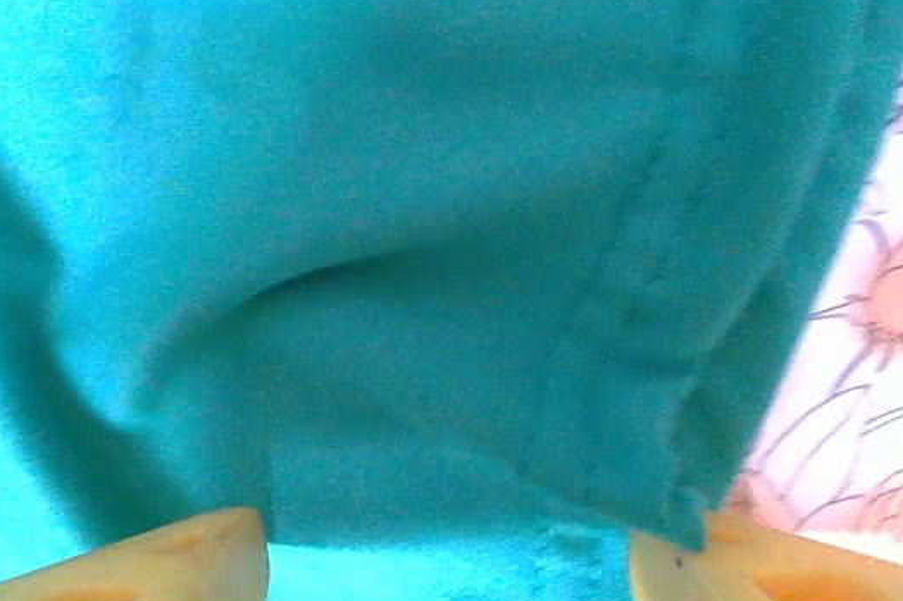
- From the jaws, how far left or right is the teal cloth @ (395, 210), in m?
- 0.007 metres to the left
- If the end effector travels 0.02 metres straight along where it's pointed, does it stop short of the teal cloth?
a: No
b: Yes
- a
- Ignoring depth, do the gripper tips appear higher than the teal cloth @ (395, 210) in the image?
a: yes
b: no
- b
